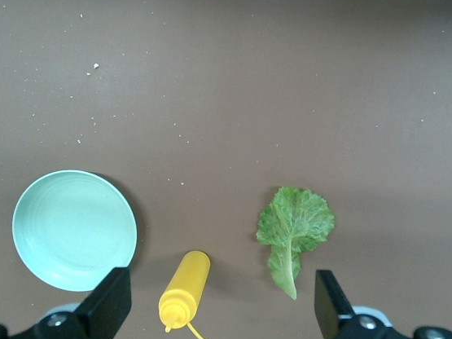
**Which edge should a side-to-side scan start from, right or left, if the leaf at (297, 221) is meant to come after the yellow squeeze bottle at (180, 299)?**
left

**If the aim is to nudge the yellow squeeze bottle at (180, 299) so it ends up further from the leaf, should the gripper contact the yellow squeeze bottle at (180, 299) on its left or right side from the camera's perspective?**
right

